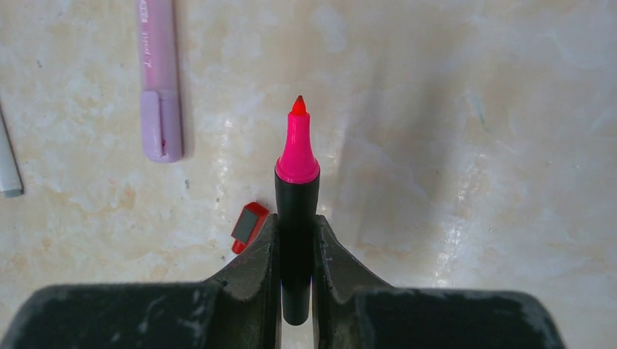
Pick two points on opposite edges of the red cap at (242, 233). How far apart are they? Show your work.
Actual size ~ 3.6 cm
Endpoints: (233, 251), (260, 204)
Size in the image = sqrt((260 - 233)**2 + (251 - 204)**2) = 54 px
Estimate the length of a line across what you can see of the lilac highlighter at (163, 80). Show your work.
Actual size ~ 2.2 cm
Endpoints: (141, 82), (178, 79)
Size in the image = sqrt((178 - 141)**2 + (82 - 79)**2) = 37 px
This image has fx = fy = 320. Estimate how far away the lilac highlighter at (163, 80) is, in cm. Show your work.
Depth = focal length * actual size / size in the image = 320 * 2.2 / 37 = 19.0 cm
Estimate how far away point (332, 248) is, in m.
0.10
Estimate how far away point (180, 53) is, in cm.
19.8
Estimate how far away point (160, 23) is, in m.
0.19
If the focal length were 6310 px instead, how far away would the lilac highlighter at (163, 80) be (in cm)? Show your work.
Depth = focal length * actual size / size in the image = 6310 * 2.2 / 37 = 375.2 cm
